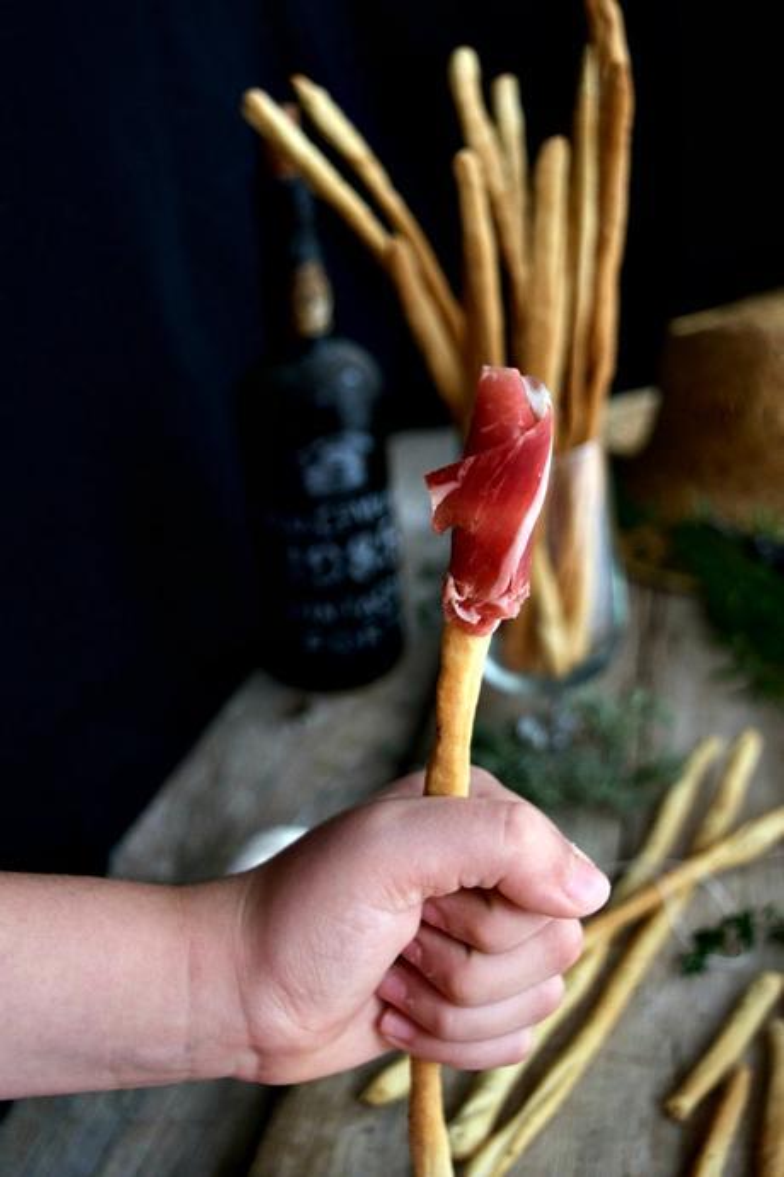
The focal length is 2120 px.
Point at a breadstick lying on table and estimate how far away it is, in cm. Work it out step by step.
Position in the image: (588, 961)
Opposite edges: (455, 1155), (718, 740)
Apparent span = sqrt((718 - 455)^2 + (1155 - 740)^2) = 491 px
Actual span ≈ 20.3 cm
Depth = focal length * actual span / apparent span = 2120 * 20.3 / 491 = 87.6 cm
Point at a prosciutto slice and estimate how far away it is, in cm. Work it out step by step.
Position in the image: (493, 498)
Opposite edges: (472, 631), (513, 368)
Apparent span = sqrt((513 - 472)^2 + (631 - 368)^2) = 266 px
Actual span ≈ 8.3 cm
Depth = focal length * actual span / apparent span = 2120 * 8.3 / 266 = 66.2 cm
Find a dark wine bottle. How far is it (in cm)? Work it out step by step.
Position in the image: (322, 482)
Opposite edges: (297, 176), (338, 687)
Apparent span = sqrt((338 - 297)^2 + (687 - 176)^2) = 513 px
Actual span ≈ 25.2 cm
Depth = focal length * actual span / apparent span = 2120 * 25.2 / 513 = 104.1 cm
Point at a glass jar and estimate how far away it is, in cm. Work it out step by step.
Position in the image: (566, 586)
Opposite edges: (542, 694), (599, 443)
Apparent span = sqrt((599 - 542)^2 + (694 - 443)^2) = 257 px
Actual span ≈ 12.5 cm
Depth = focal length * actual span / apparent span = 2120 * 12.5 / 257 = 103.1 cm
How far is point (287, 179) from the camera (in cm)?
96.3
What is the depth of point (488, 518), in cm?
65.9
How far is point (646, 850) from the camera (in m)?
0.933
